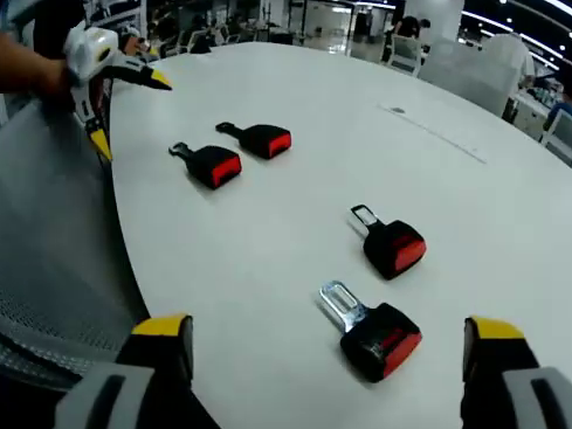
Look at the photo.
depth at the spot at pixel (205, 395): 14 cm.
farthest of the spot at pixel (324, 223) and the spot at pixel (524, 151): The spot at pixel (524, 151).
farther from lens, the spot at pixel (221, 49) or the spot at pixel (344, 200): The spot at pixel (221, 49).
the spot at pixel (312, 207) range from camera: 27 cm.
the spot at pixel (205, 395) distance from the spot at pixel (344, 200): 24 cm.
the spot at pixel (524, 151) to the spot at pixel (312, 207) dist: 74 cm.
